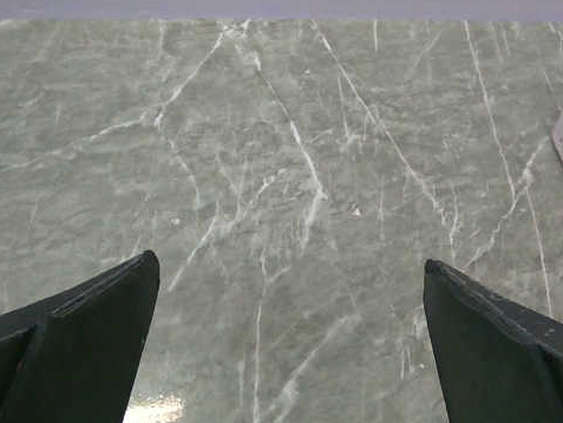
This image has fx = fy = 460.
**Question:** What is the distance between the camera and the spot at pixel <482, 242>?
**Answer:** 47.6 cm

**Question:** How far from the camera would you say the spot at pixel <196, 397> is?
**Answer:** 35.9 cm

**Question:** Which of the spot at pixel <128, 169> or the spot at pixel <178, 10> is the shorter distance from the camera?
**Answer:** The spot at pixel <128, 169>

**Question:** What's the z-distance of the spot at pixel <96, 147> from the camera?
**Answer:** 45.4 cm

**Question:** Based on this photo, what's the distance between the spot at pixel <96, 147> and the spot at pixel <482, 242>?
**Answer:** 40.2 cm

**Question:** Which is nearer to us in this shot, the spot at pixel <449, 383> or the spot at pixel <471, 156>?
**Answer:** The spot at pixel <449, 383>

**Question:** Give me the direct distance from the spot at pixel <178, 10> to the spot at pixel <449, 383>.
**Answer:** 54.7 cm

